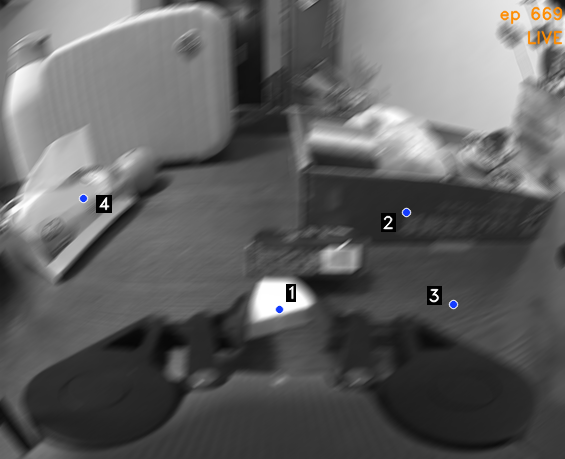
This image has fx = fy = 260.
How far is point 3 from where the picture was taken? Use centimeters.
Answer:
~17.2 centimeters.
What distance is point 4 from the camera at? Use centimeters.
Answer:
~20.5 centimeters.
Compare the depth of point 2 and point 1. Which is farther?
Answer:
Point 2.
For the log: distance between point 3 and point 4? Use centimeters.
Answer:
~34.4 centimeters.
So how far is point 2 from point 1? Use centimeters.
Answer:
~13.8 centimeters.
